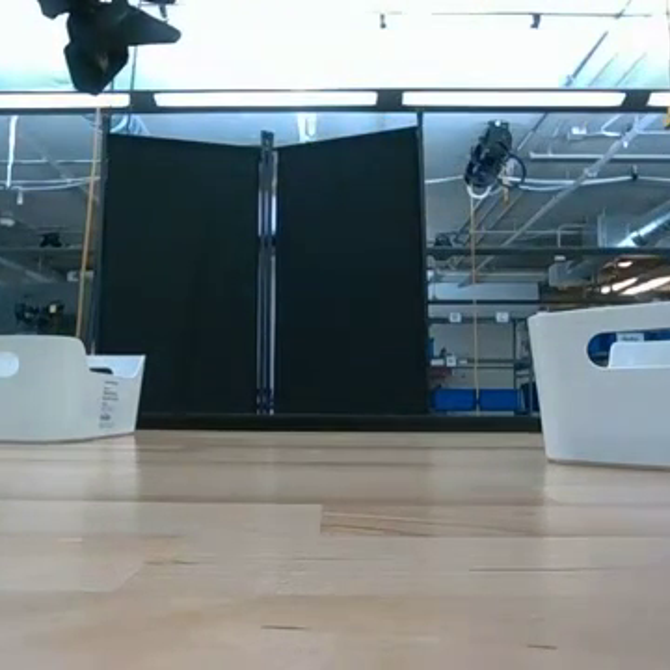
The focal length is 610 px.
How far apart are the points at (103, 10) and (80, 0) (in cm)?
1.7
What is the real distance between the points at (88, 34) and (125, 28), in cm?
2.9
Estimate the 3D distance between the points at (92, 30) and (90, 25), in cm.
0.7
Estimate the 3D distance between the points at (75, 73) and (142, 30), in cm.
8.1
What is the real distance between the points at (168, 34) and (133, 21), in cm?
3.3
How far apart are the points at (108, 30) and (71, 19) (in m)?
0.035
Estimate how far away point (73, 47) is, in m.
0.496
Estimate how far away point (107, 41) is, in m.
0.475
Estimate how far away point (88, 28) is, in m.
0.473
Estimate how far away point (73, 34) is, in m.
0.487
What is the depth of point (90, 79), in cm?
51.3
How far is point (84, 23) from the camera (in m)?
0.480
